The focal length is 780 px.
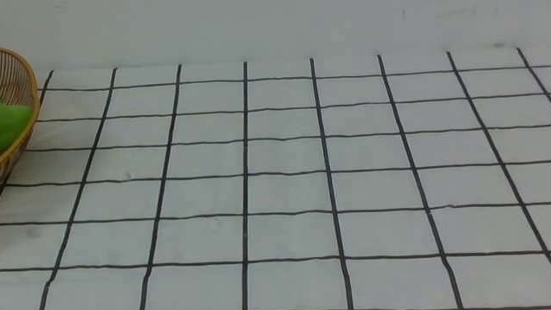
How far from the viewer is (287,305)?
0.397m

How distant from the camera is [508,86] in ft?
1.953

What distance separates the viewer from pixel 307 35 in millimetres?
635

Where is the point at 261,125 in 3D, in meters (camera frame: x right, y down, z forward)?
(-0.010, -0.021, 0.560)

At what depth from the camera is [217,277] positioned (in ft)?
1.371

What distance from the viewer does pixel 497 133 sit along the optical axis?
54.0 cm

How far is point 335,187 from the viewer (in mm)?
489

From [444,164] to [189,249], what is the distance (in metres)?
0.176

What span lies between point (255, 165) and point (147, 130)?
0.309 ft

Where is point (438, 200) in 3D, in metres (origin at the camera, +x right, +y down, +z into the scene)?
(0.096, 0.027, 0.475)

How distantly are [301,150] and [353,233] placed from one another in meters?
0.097

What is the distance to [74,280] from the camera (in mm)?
417

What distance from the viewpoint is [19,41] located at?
62.7cm

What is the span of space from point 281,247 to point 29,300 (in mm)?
141

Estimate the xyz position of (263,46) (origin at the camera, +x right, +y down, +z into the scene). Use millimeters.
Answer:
(-10, -87, 639)

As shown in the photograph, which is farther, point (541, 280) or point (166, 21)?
point (166, 21)

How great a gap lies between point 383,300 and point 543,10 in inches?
12.96

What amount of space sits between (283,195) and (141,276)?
10.9 cm

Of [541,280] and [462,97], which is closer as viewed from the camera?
[541,280]

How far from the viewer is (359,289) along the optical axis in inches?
16.02

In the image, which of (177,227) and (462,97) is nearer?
(177,227)
